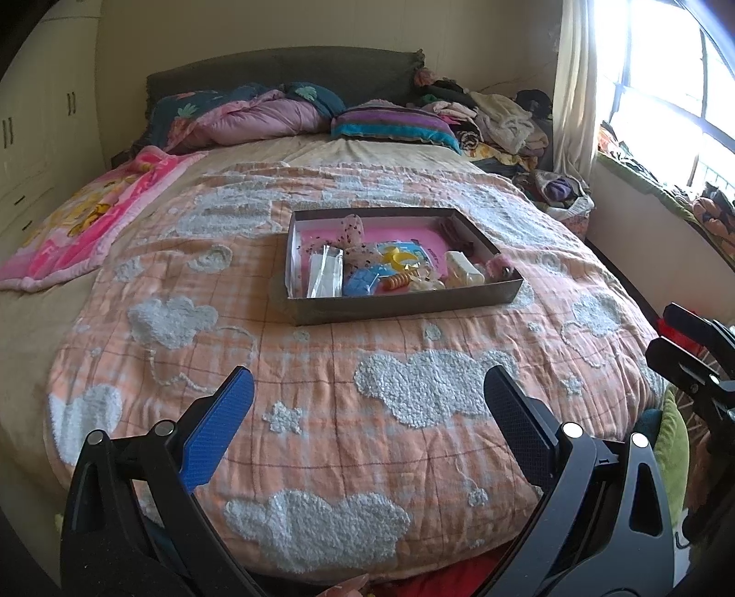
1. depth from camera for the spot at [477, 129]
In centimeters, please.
146.9 centimeters
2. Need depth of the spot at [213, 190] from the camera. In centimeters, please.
61.1 centimeters
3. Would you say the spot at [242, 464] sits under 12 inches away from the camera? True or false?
true
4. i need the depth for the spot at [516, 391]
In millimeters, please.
85 millimeters
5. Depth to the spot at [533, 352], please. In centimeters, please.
29.9 centimeters
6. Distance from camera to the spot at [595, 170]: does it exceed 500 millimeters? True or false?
true
